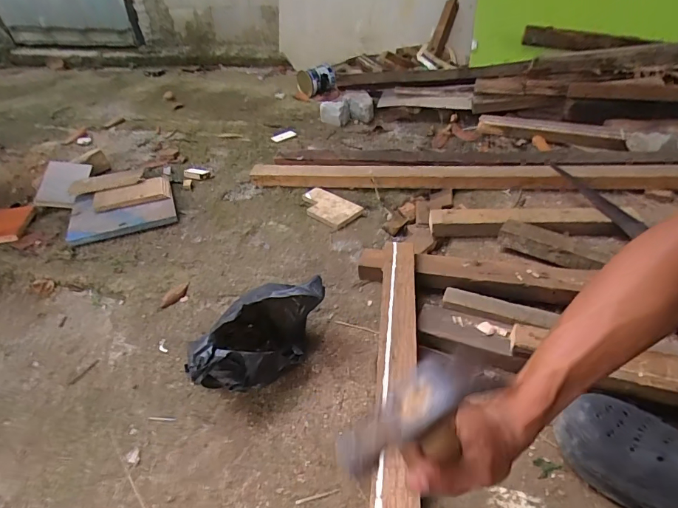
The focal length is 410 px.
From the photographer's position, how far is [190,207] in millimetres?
1061

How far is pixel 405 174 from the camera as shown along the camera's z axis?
1.121 metres

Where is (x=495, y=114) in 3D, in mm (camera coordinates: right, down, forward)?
(529, -472, 1387)

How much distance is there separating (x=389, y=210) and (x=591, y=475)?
709 mm

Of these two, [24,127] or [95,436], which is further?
[24,127]

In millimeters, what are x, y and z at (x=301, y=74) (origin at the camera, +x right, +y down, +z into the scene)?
(-141, -680, 1557)

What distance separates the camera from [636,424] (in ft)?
1.696

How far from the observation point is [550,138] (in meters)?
1.316

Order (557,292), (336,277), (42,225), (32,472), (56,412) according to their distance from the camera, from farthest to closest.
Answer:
(42,225)
(336,277)
(557,292)
(56,412)
(32,472)

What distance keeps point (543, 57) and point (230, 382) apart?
1.611 metres

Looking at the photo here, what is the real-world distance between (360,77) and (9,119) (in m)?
1.324

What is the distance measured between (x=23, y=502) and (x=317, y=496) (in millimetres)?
391

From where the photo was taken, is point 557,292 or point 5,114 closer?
point 557,292

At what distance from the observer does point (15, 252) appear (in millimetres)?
931

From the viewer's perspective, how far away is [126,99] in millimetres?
1637

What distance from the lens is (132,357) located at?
0.711 metres

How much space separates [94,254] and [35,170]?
24.21 inches

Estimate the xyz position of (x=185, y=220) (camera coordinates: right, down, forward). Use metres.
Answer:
(-0.384, -0.084, 1.031)

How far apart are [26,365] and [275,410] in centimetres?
46.2

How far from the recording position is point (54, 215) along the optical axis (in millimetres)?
1075

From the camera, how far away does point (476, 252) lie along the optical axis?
0.923 meters

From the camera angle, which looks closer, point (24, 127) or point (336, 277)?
point (336, 277)

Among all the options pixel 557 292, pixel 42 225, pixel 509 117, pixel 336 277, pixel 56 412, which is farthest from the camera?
pixel 509 117
